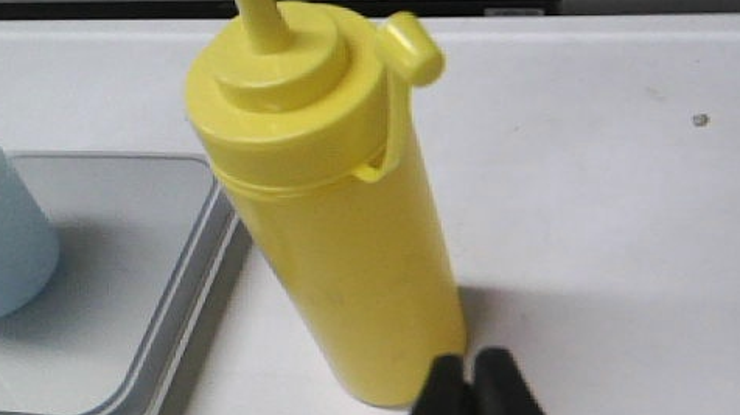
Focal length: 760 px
For the scale at (76, 369) and the bottle at (297, 95), which is farther from the gripper's fingertips?
A) the bottle B) the scale
B
does moving the cup at (17, 237) to the bottle at (297, 95) mean bringing it closer to the camera or farther from the camera?
A) closer B) farther
A
Look at the cup at (17, 237): is the bottle at (297, 95) to its left or its right in the photo?
A) right B) left
A
Which way, up or down in the image, would the bottle at (297, 95) have to slide to end up at the cup at (17, 237)?
A) up B) down
B
